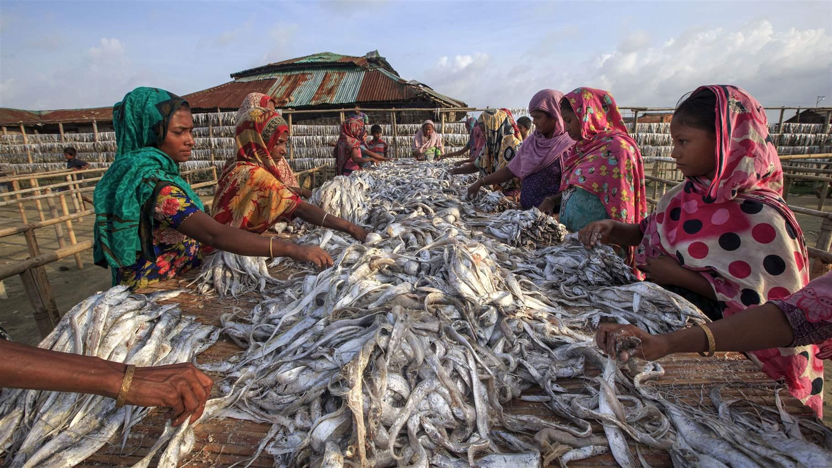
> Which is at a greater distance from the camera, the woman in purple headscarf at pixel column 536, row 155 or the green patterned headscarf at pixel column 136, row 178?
woman in purple headscarf
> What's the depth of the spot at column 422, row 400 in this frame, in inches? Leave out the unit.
32.3
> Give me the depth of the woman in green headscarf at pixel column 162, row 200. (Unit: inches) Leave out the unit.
47.0
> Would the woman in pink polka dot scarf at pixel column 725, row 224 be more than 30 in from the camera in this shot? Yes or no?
yes
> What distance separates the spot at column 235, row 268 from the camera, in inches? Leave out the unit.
53.7
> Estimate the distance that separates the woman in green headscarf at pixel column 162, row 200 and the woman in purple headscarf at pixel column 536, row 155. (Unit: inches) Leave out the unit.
66.2
